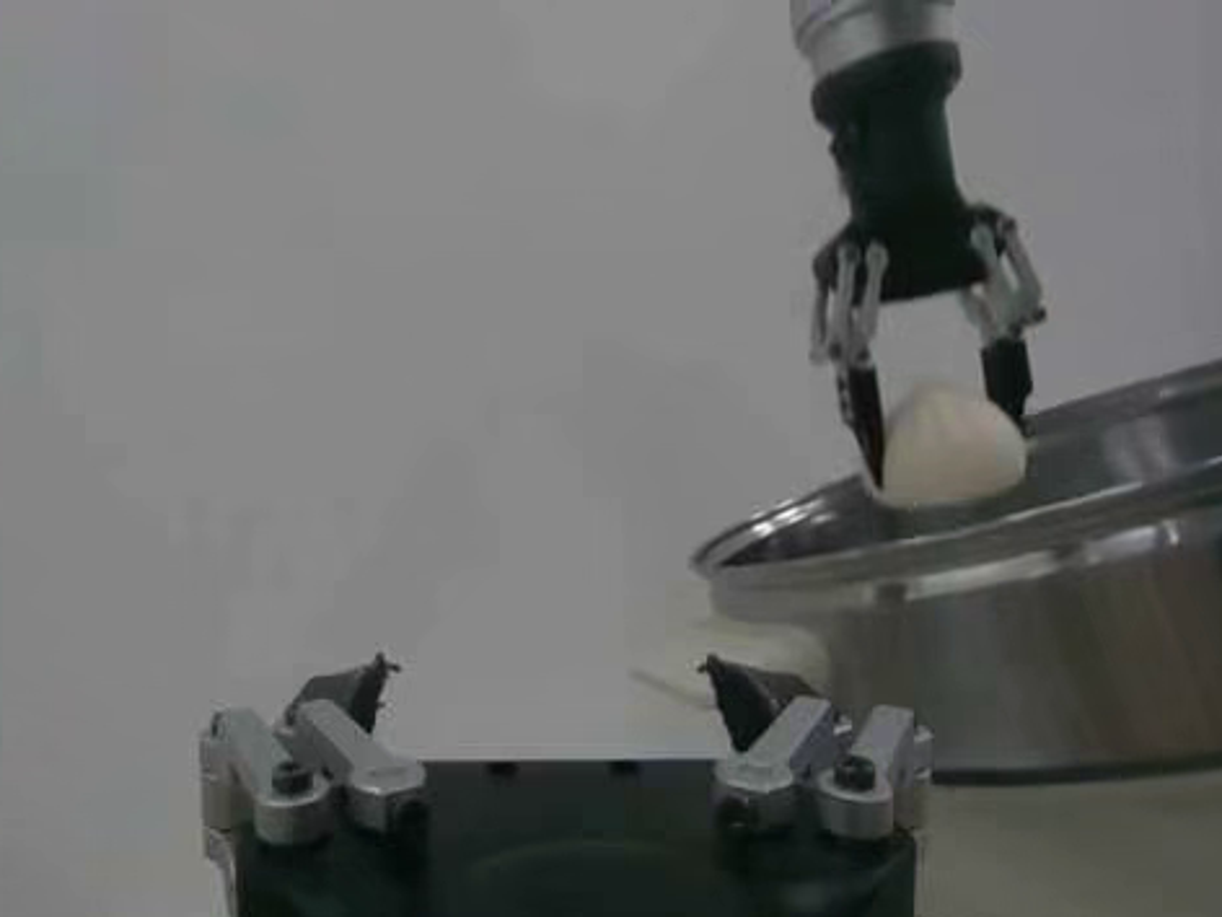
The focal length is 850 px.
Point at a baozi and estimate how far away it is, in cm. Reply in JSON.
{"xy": [951, 444], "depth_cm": 36.7}
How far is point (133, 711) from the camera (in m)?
0.587
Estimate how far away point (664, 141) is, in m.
0.633
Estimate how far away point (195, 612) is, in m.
0.591
